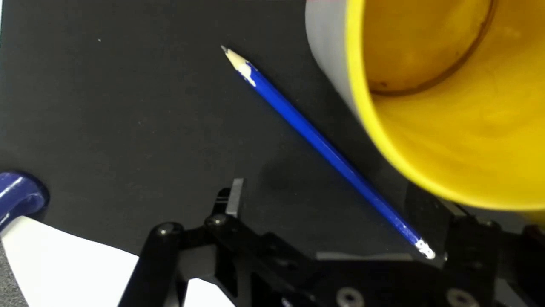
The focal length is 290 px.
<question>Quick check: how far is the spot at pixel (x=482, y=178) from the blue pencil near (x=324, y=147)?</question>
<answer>3.6 inches.</answer>
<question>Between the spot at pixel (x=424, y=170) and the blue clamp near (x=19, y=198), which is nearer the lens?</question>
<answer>The spot at pixel (x=424, y=170).</answer>
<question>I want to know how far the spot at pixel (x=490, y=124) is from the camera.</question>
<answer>3.6 inches.</answer>
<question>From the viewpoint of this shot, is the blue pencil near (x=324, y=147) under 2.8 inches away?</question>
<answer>No.</answer>
